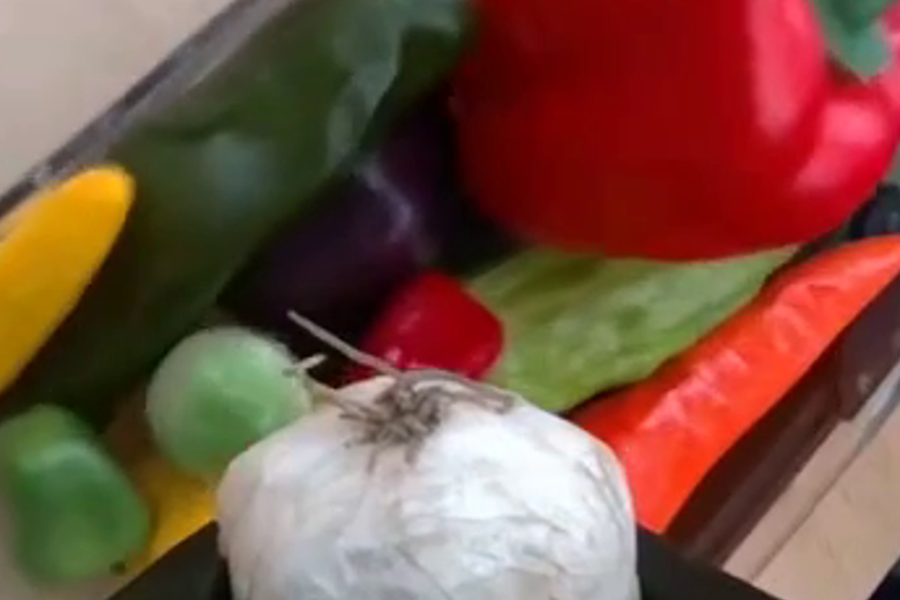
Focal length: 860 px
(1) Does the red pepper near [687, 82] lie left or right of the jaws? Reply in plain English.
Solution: To grasp the red pepper near [687, 82], the jaws have to slide right.
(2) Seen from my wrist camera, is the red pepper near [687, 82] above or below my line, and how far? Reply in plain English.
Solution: Aligning the fingers with the red pepper near [687, 82], as seen in the wrist camera, takes a vertical move of 5.9 cm up.
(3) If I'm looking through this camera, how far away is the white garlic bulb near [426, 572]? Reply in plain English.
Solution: The camera sees the white garlic bulb near [426, 572] at a depth of 7.8 cm.
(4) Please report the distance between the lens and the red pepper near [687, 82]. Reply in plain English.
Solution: Looking through the camera, the red pepper near [687, 82] is about 12.4 cm away.
